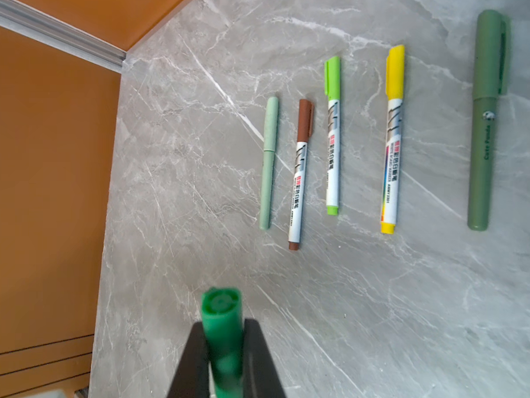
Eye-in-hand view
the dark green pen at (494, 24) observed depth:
19.4 centimeters
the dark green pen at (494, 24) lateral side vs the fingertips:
right
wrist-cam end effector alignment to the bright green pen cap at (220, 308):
left: 0.3 centimeters and up: 1.5 centimeters
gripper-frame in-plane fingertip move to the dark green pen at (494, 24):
right: 17.7 centimeters and up: 8.3 centimeters
